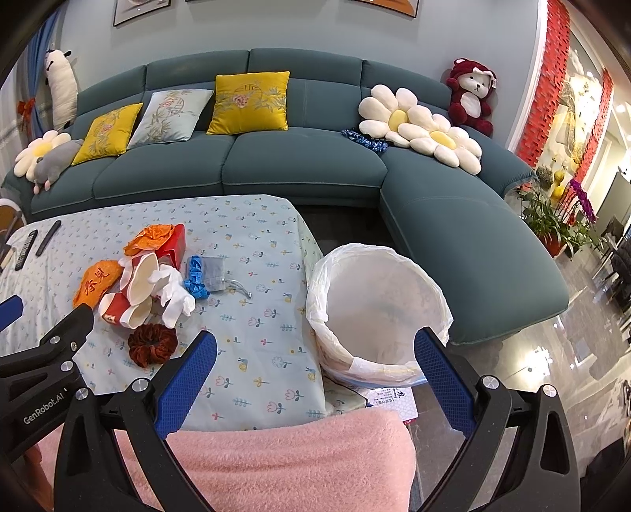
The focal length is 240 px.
point [335, 145] observed depth (inches)	40.4
nearer item, point [458, 128] vs point [283, 403]	point [283, 403]
point [280, 132] compared to point [363, 293], nearer	point [363, 293]
real distance point [458, 129] to point [448, 264] (inches)	45.7
point [458, 129] camera distance (inches)	46.9
point [448, 264] z distance from camera (inches)	24.3
